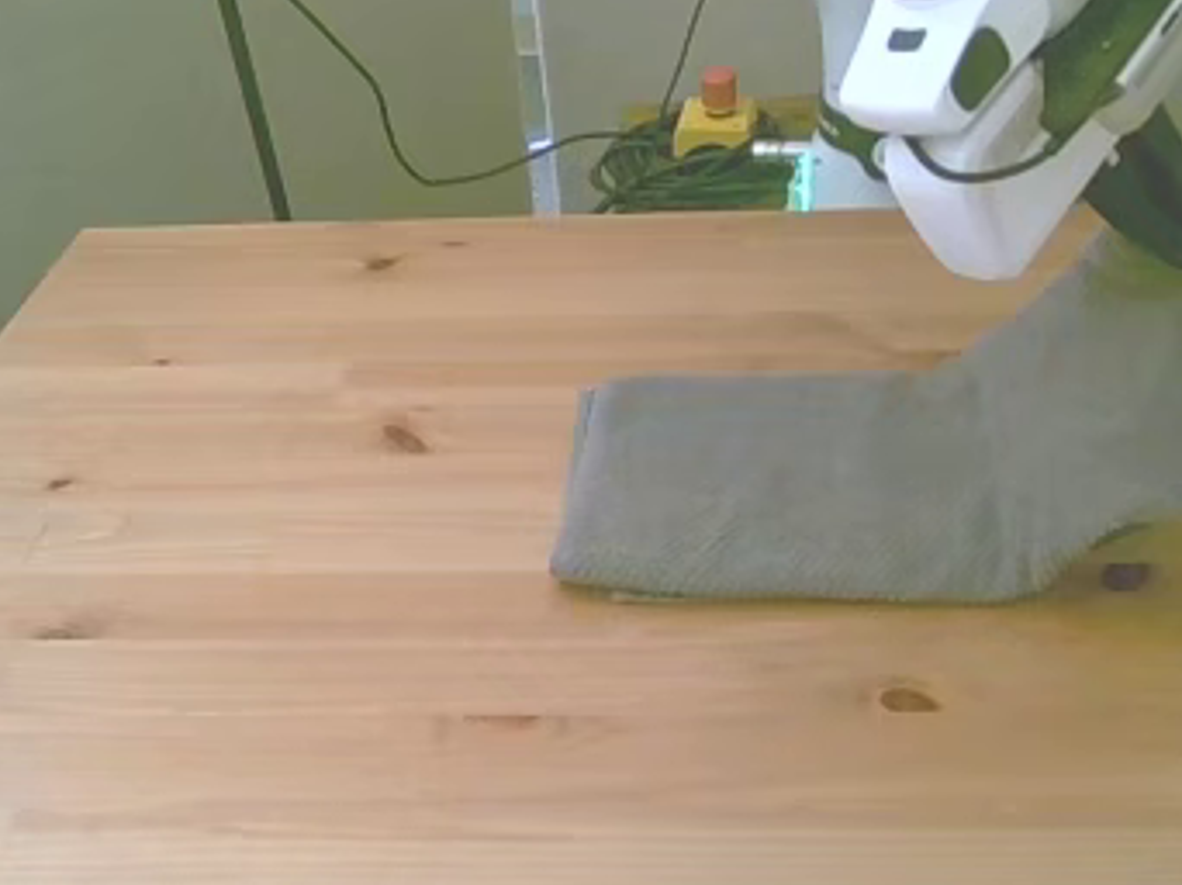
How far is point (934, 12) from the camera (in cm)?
54.6
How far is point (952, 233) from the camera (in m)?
0.570
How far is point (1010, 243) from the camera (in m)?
0.579
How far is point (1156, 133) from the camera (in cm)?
62.3
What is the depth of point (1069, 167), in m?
0.589
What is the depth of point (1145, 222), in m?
0.631
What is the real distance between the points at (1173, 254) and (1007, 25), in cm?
17.7
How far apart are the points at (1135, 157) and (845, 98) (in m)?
0.144
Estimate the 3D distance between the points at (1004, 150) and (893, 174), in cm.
4.7
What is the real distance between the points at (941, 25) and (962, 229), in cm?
8.3
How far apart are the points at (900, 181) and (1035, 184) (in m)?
0.058
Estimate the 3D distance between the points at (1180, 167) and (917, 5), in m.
0.169
